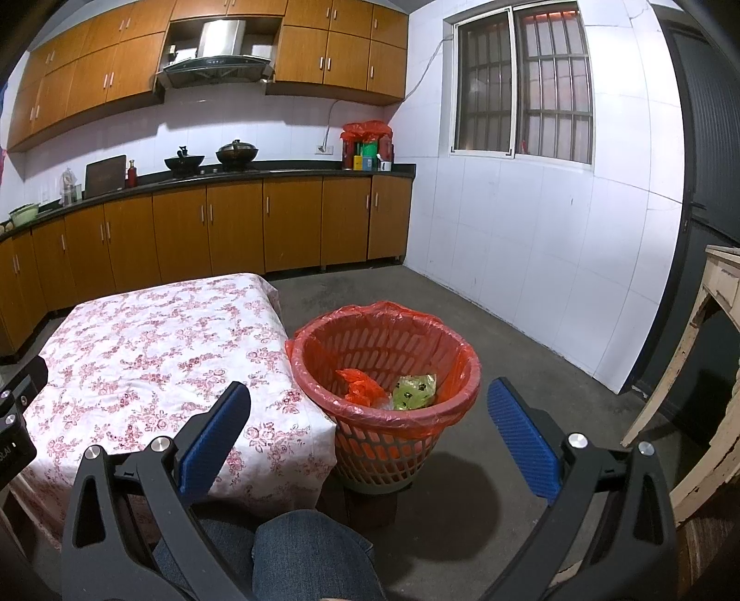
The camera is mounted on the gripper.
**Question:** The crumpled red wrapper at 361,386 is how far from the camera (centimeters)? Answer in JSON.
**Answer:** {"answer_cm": 43}

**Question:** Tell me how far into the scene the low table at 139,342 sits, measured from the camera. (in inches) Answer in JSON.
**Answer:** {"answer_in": 14}

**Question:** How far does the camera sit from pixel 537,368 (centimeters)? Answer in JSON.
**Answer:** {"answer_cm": 118}

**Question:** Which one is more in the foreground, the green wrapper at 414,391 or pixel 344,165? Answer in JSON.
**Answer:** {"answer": "green wrapper at 414,391"}

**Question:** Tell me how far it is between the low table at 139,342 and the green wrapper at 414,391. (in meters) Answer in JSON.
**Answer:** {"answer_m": 0.50}

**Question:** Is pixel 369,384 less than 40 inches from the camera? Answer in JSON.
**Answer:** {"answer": true}

